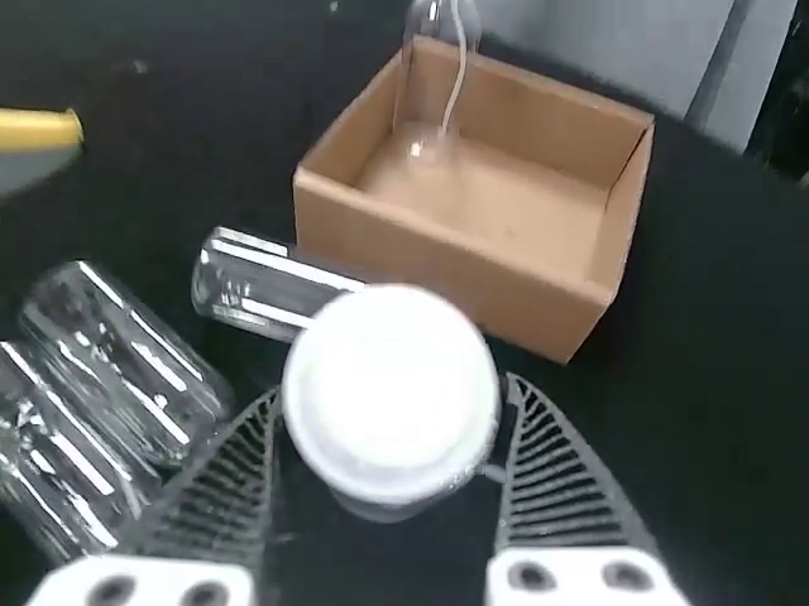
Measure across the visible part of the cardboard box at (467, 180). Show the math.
Actual size ≈ 16.1 cm
Edge pixels: (334, 125), (627, 248)
Size in pixels = √((627 − 334)² + (248 − 125)²) = 318 px
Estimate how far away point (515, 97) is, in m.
0.354
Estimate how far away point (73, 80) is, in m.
0.358
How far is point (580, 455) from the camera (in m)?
0.097
